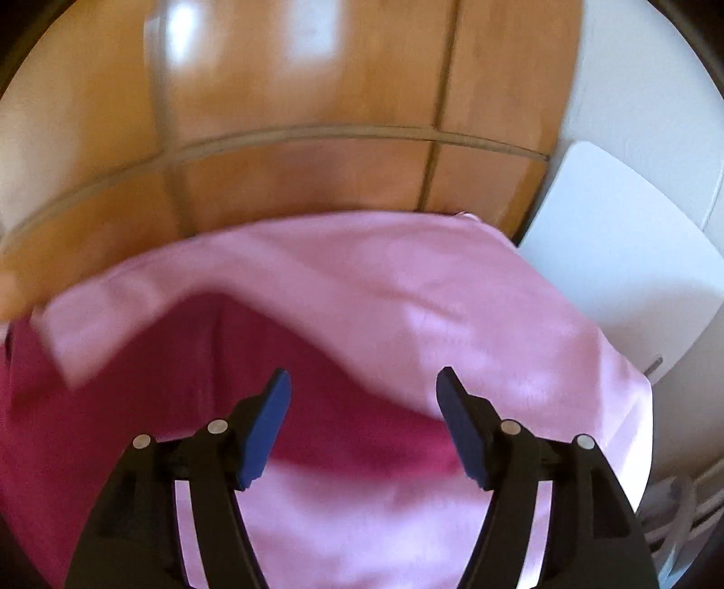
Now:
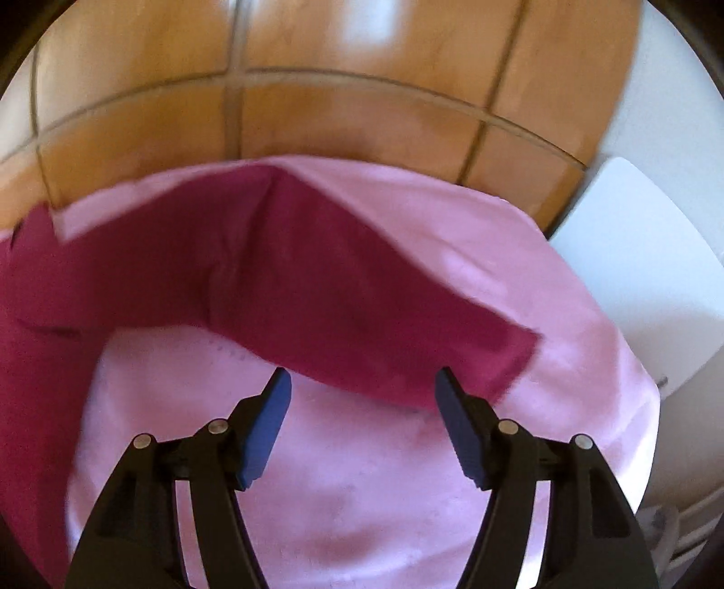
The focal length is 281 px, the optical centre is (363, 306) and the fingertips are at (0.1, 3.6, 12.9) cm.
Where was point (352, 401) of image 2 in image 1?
[332, 481]
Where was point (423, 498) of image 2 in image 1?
[408, 549]
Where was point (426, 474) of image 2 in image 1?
[406, 531]
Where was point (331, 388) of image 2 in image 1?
[312, 477]
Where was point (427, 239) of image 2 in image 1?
[387, 299]
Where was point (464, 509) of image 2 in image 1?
[446, 552]
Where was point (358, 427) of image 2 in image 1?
[340, 502]
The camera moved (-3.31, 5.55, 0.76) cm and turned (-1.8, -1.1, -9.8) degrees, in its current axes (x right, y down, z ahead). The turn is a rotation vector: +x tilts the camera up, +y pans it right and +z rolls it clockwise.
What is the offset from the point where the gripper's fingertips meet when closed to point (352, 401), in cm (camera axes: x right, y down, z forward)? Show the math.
Same point in image 1: (332, 481)
Lens distortion: too large to triangulate
Depth by eye: about 17.4 cm
Right of the camera: about -0.7 cm
Down from the camera: about 6.1 cm
From the fingertips = (right, down, depth) - fingertips = (-0.7, 6.1, 17.4) - (0.1, 3.6, 12.9) = (-0.8, 2.5, 4.5) cm
Is that point where the fingertips would close? no
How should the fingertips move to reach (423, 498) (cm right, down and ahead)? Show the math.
Same point in image 1: (408, 549)
Lens distortion: too large to triangulate
Depth by eye: about 14.2 cm
Right of the camera: about 3.7 cm
Down from the camera: about 11.9 cm
From the fingertips = (right, down, depth) - fingertips = (3.7, 11.9, 14.2) - (0.1, 3.6, 12.9) = (3.6, 8.3, 1.3) cm
Is that point where the fingertips would close? no
